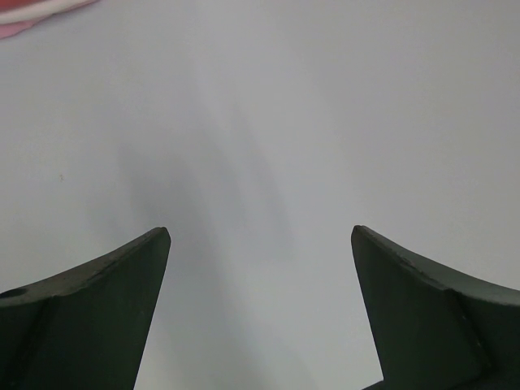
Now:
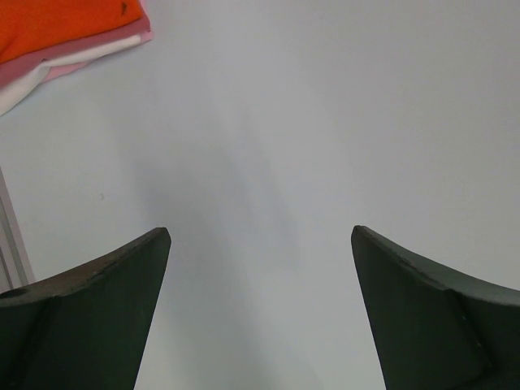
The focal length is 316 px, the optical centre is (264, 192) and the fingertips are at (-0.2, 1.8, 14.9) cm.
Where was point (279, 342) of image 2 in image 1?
[266, 334]
